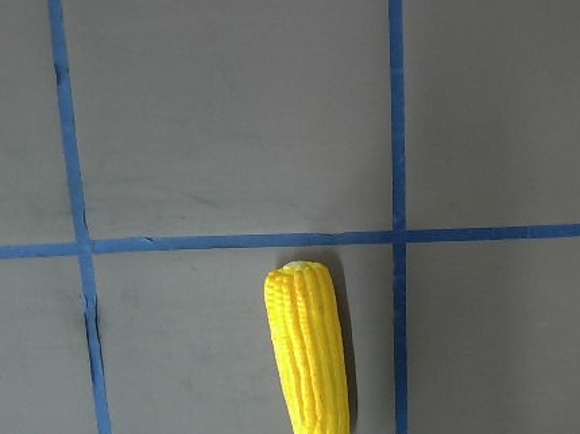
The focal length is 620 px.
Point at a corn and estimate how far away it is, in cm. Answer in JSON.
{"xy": [298, 290], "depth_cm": 43.4}
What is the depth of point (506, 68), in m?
0.447
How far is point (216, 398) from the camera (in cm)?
49.7
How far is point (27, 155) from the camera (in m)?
0.457
